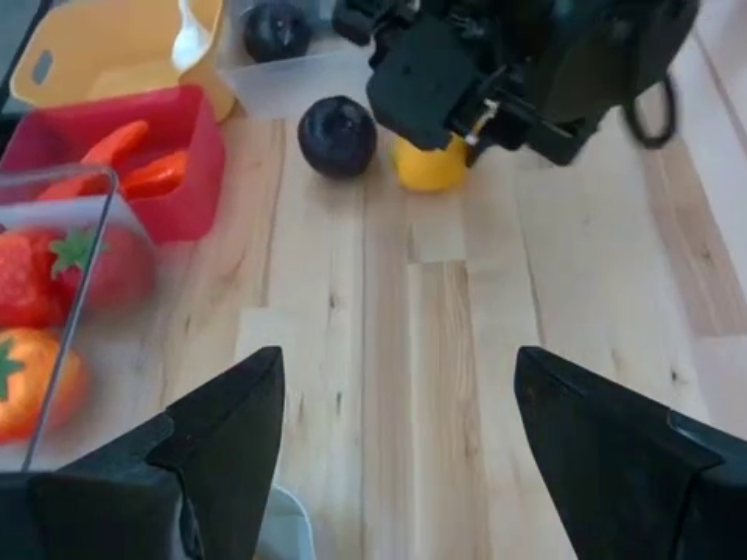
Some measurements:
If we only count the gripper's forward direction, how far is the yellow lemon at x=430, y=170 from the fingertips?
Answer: 30.2 centimetres
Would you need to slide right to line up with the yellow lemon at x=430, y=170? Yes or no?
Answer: yes
